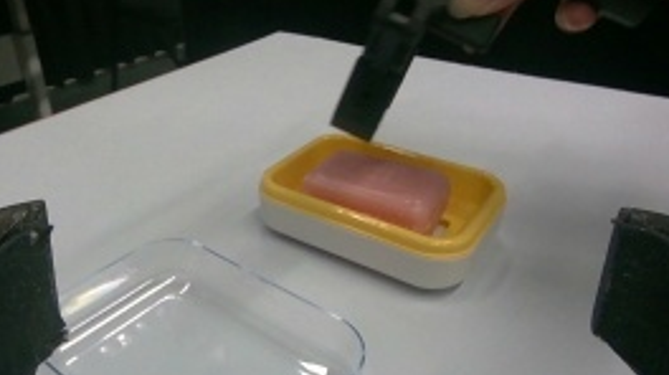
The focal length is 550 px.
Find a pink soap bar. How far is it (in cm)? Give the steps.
Position in the image: (394, 191)
Edges: (317, 165), (444, 207)
Span in pixels = √((444 − 317)² + (207 − 165)²) = 134 px
True span ≈ 7.7 cm
Distance from the camera = focal length × true span ÷ span in pixels = 550 × 7.7 ÷ 134 = 31.6 cm
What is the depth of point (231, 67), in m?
0.640
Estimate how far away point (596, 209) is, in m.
0.363
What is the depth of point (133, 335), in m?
0.269
